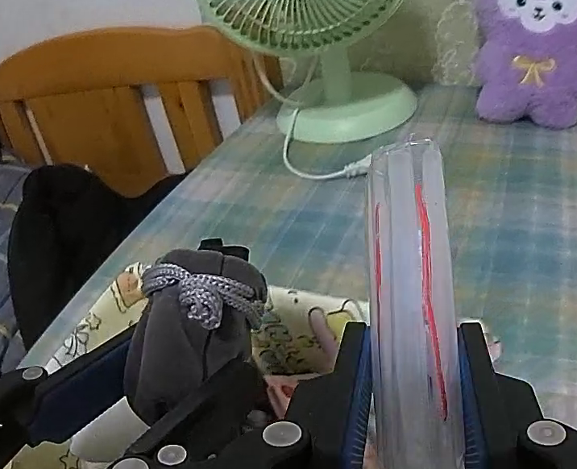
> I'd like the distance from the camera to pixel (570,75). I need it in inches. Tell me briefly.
In camera coordinates, pixel (570,75) has a depth of 17.4 in.
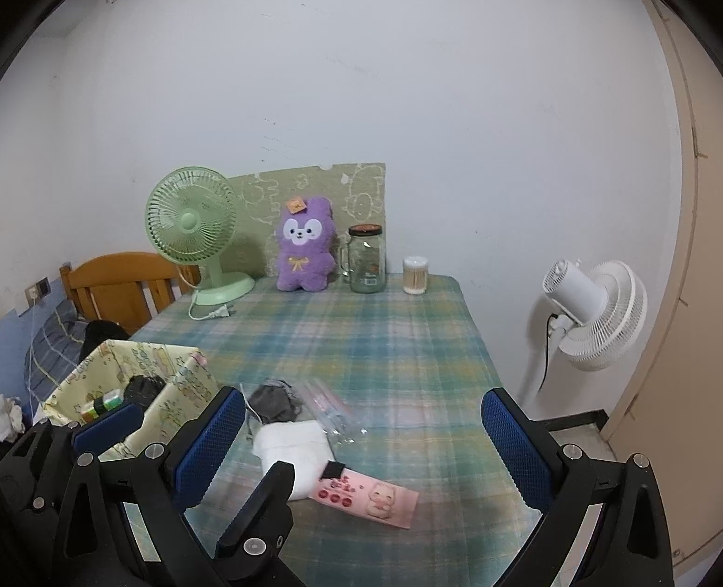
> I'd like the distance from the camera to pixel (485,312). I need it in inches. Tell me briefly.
In camera coordinates, pixel (485,312) has a depth of 29.5 in.
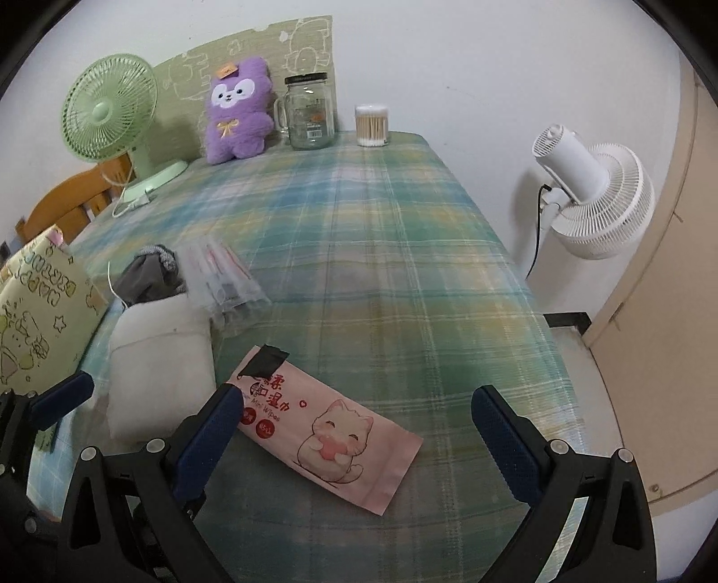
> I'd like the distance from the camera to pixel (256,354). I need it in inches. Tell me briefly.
In camera coordinates, pixel (256,354) has a depth of 5.5 in.
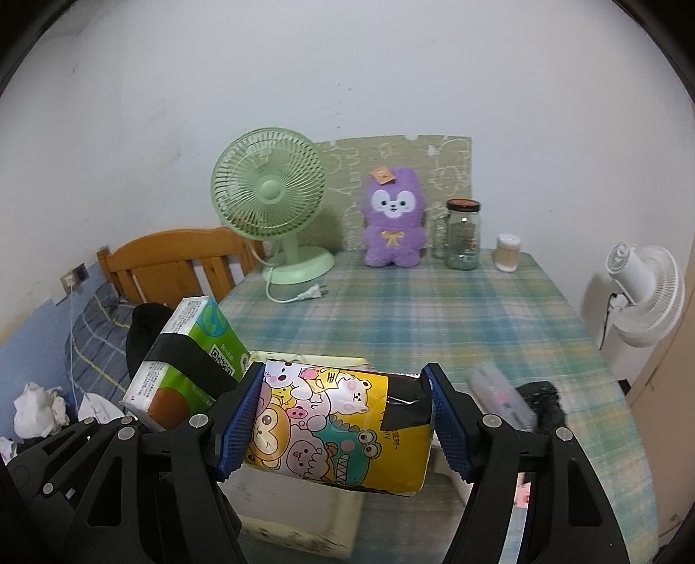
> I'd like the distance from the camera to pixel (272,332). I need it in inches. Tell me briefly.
In camera coordinates, pixel (272,332) has a depth of 16.7 in.
